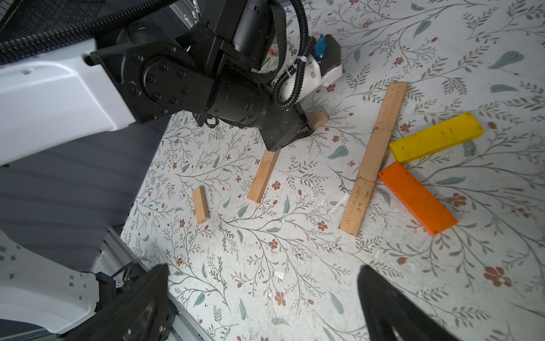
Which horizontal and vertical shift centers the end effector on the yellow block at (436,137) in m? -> Right 0.222 m and up 0.010 m
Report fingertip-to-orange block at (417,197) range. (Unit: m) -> About 0.239 m
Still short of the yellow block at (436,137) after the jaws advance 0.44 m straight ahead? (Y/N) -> N
